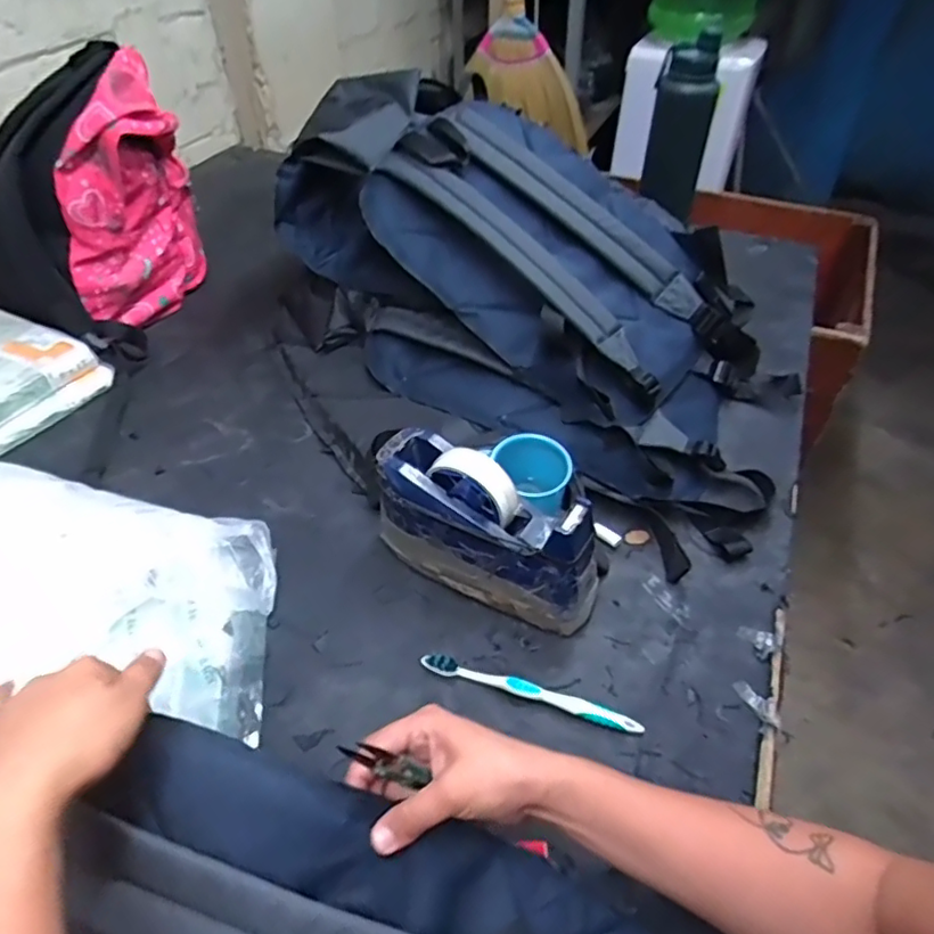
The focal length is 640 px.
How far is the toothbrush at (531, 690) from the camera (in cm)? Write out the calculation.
Opposite edges: (421, 659), (644, 728)
True span across the view ≈ 18.7 cm
Apparent span = sqrt((644 - 421)^2 + (728 - 659)^2) = 233 px
Distance from the camera = focal length * true span / apparent span = 640 * 18.7 / 233 = 51.4 cm
